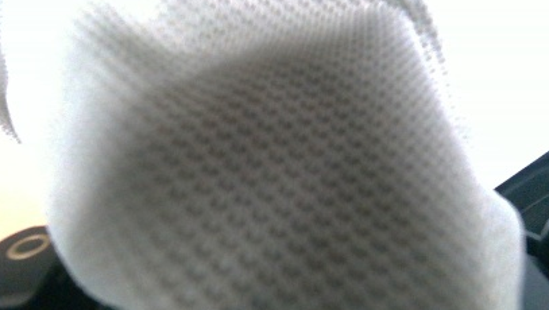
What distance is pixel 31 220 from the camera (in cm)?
27.0

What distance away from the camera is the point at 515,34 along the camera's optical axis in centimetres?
24.3

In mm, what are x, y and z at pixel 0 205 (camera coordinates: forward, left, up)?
(264, 253, -47)

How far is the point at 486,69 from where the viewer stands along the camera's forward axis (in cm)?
25.1

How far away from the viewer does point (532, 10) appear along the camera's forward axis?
23.7 cm

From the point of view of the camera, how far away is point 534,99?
0.860 ft

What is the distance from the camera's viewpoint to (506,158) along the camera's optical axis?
0.915 ft

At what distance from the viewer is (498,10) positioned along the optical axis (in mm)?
235

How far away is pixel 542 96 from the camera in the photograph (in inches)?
10.31

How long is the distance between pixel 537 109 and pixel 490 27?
9.2cm

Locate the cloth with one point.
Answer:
[270,169]

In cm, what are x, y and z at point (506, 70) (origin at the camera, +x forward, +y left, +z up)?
(25.2, -20.0, 7.3)
